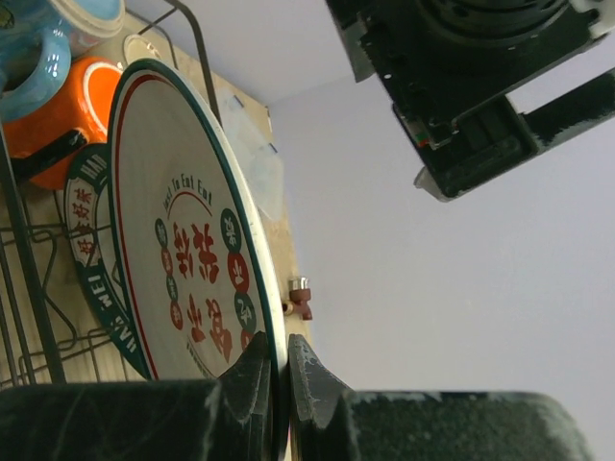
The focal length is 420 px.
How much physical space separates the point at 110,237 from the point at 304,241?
21.43 inches

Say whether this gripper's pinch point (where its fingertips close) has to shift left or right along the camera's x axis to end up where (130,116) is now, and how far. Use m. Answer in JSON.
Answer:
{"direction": "left", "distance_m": 0.069}

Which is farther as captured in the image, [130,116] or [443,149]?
[443,149]

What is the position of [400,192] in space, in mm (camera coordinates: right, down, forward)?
(175, -72, 805)

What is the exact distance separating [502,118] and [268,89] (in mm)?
698

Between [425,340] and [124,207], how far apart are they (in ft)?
2.222

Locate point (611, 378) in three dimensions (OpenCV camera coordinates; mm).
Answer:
(482, 236, 675)

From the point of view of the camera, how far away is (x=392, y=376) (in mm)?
785

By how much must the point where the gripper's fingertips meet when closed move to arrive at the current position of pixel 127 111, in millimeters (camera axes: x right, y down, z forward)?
(-71, -91, 36)

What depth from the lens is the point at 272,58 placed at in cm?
74.2

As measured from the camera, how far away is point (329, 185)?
85.5 cm

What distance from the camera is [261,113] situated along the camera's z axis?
0.867 m

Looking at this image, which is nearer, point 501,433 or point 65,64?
point 501,433

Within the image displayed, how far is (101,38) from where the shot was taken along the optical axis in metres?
0.290

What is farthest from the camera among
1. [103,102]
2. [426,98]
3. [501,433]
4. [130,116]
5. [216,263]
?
[103,102]

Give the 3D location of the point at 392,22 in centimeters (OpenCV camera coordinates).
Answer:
(4.2, -10.4, 21.1)

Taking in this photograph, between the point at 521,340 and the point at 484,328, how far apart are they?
0.194 feet

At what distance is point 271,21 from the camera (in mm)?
646

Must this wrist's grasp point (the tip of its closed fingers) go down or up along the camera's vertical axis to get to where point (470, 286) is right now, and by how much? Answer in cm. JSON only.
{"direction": "down", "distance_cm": 6.3}

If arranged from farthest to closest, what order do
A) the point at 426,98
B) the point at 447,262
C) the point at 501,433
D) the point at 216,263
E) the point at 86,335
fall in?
the point at 447,262, the point at 86,335, the point at 426,98, the point at 216,263, the point at 501,433

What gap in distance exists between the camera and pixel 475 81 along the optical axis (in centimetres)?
20.1

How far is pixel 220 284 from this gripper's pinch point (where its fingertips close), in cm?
3.4

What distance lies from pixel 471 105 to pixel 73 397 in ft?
0.680

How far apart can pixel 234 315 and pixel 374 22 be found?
0.529 feet

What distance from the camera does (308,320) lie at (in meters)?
0.785

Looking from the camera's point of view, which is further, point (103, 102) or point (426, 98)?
point (103, 102)

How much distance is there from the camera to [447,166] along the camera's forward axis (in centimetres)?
21.8
